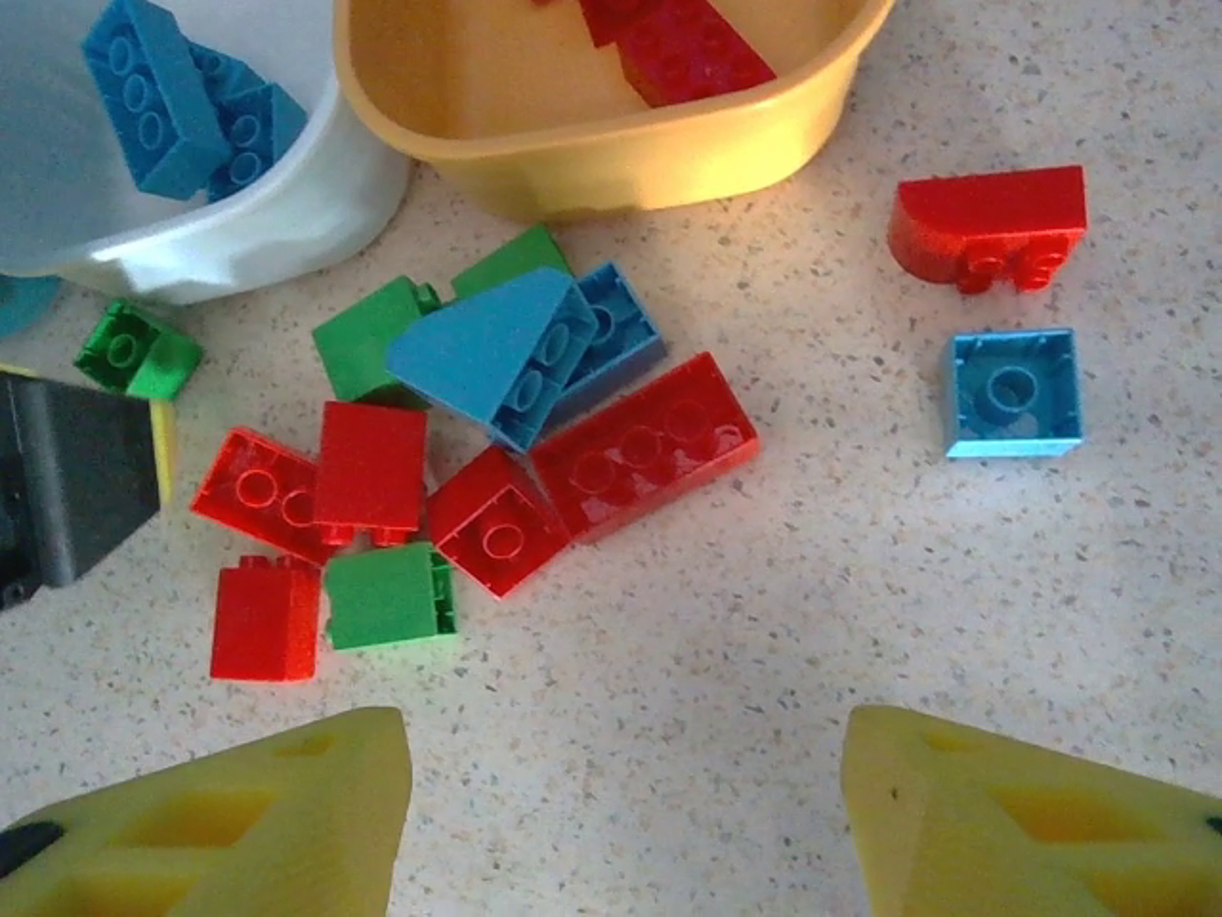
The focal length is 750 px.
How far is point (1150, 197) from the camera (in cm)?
22.3
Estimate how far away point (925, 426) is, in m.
0.227
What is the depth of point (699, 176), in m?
0.228
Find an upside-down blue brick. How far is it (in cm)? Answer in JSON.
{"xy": [1014, 392], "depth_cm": 21.3}
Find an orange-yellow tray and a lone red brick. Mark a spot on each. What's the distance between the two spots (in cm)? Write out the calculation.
Orange-yellow tray: at (631, 163), depth ≈ 21.4 cm
Lone red brick: at (990, 226), depth ≈ 20.2 cm
Offset across the image ≈ 10.0 cm
Depth offset = 21.4 - 20.2 = 1.2 cm
Straight-line distance = sqrt(offset across the image^2 + depth offset^2) = sqrt(10.0^2 + 1.2^2) = 10.1 cm
